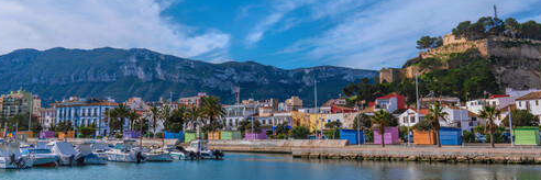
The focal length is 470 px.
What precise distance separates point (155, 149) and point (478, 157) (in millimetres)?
35729

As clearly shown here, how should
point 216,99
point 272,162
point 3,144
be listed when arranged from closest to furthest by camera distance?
1. point 3,144
2. point 272,162
3. point 216,99

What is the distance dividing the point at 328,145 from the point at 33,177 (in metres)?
36.7

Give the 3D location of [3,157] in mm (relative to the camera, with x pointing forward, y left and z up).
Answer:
(41818, 24151, -6127)

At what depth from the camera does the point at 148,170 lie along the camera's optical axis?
42157mm

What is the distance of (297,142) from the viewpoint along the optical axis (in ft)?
226

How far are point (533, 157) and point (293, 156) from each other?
2789cm

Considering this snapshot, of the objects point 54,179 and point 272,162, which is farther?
point 272,162

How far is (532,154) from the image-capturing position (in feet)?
138

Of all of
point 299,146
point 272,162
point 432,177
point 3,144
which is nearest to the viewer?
point 432,177

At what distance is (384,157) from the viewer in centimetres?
5039

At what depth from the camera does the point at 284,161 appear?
52.6m

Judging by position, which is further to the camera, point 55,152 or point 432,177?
point 55,152

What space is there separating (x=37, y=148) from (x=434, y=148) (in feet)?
132

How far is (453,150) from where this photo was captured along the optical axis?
152 feet

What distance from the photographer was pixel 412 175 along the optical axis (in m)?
36.2

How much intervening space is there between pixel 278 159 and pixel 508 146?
83.8 feet

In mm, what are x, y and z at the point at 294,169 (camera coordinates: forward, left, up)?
(42701, -2133, -7230)

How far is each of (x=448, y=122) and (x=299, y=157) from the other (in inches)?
1356

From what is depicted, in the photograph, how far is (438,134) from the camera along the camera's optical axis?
51.9m

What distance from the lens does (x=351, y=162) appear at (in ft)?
162

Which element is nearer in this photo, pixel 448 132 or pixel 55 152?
pixel 55 152

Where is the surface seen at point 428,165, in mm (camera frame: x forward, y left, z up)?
(44385, -14767, -7042)
